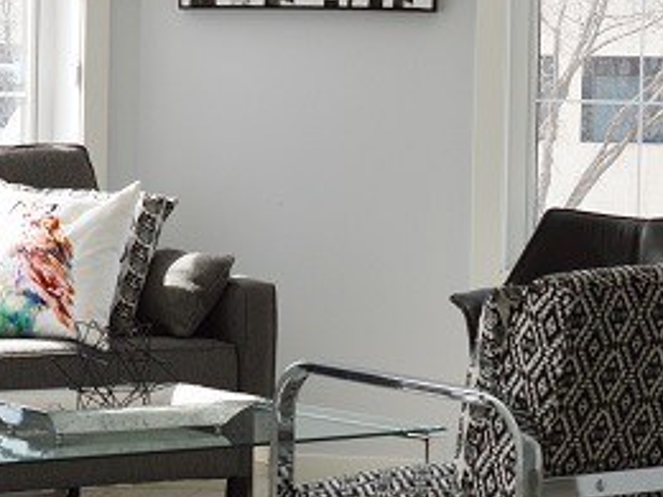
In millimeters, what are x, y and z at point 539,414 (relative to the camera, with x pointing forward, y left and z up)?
(3616, -304, -243)

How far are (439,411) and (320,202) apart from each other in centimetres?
65

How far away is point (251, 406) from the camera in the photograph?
5009 mm

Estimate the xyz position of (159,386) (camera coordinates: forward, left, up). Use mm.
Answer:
(5178, 364, -292)

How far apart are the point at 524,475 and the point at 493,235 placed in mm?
3033

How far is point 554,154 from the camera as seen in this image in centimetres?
673

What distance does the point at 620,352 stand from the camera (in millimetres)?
3639

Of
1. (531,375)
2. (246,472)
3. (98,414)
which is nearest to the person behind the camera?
(531,375)

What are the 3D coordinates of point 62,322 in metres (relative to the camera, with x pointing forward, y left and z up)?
(5.80, 0.64, -0.18)

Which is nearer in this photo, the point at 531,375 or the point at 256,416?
the point at 531,375

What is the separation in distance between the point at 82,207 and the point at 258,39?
0.90 m

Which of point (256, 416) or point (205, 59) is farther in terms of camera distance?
point (205, 59)

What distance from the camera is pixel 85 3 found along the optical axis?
654 cm

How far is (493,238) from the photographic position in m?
6.57

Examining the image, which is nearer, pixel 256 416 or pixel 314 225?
pixel 256 416

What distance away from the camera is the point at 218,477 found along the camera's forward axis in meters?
5.87

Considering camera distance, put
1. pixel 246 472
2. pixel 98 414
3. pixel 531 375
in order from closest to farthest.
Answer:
pixel 531 375
pixel 98 414
pixel 246 472

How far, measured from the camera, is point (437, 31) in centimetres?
658

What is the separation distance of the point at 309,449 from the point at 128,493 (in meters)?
0.51

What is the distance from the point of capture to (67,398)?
4964mm

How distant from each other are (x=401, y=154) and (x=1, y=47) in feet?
3.71

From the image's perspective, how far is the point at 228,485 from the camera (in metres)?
5.83

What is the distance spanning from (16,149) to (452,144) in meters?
1.17
